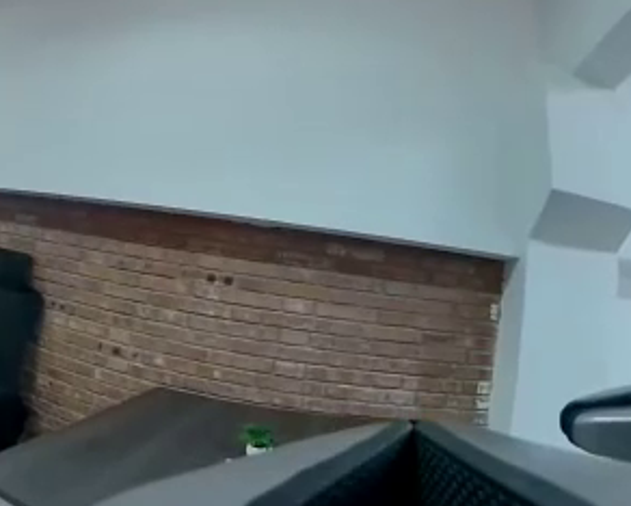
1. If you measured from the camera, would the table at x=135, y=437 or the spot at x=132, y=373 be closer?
The nearer one is the table at x=135, y=437.
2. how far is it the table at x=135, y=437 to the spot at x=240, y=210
My estimate is 0.8 m.
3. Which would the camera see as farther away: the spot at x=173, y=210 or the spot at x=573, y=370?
The spot at x=173, y=210 is further.
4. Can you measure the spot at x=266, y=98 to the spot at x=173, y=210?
The distance is about 0.6 m.
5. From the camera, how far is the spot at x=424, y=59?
Estimated at 1.2 m.
